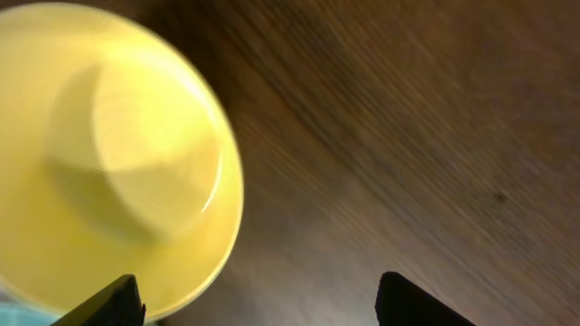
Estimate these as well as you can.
Seen from the wrist camera, the yellow bowl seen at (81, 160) sits off the gripper axis vertically, at 1 millimetre up.
For the fingertips to be even with the yellow bowl, the arm must advance 83 millimetres.
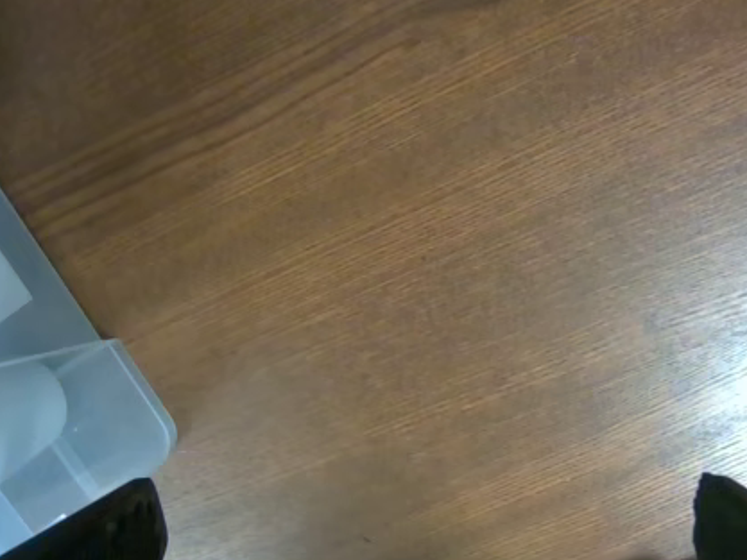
For the fingertips to be even with the container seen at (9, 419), the arm must advance 154 millimetres.
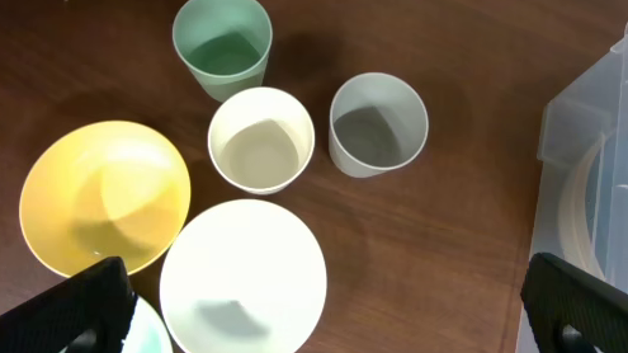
For the fingertips to be even with the green cup, the arm must advance 298 millimetres.
